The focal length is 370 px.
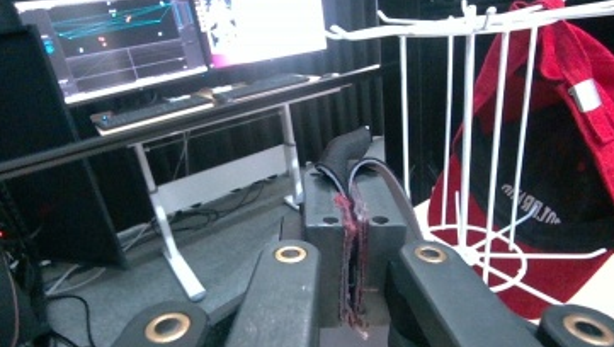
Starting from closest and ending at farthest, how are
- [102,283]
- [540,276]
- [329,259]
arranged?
1. [329,259]
2. [540,276]
3. [102,283]

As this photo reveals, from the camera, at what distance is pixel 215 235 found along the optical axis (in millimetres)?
2006

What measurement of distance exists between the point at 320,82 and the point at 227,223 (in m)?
1.070

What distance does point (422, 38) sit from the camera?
1561 millimetres

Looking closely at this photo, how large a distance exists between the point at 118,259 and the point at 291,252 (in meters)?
1.753

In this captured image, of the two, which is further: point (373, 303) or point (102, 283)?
point (102, 283)

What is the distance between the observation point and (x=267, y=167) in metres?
2.034

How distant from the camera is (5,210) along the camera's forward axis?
5.248ft

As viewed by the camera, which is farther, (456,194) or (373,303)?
(456,194)

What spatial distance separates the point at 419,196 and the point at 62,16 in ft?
5.466

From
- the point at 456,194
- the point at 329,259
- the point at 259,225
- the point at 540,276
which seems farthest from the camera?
the point at 259,225

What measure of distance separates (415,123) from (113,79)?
1293 mm

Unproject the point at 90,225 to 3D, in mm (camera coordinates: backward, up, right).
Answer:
(-1545, -221, -915)

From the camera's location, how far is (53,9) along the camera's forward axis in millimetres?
1291

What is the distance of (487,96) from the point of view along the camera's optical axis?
0.342 meters

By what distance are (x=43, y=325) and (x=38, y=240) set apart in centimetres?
52.1

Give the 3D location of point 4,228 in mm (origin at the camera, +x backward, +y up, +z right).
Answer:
(-1570, -240, -1310)

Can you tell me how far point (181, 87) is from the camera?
68.37 inches

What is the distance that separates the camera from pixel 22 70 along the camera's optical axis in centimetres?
130.6

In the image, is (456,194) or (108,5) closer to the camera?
(456,194)

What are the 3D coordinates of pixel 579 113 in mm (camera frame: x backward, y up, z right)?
(-272, 44, 200)

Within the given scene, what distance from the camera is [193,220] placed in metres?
2.190

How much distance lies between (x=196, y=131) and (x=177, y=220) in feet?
1.816
